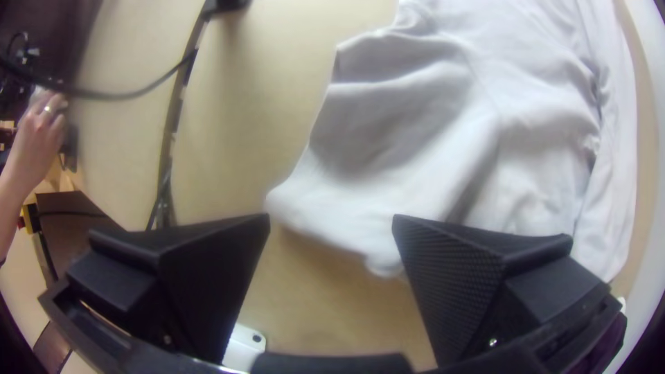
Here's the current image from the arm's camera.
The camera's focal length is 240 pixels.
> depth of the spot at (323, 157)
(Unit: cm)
12.8
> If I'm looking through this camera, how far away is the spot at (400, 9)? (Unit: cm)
14.0
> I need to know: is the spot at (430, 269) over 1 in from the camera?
yep
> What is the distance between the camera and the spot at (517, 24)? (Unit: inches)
5.4
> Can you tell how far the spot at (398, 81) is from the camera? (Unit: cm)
12.1
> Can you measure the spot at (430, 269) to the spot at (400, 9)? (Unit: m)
0.160
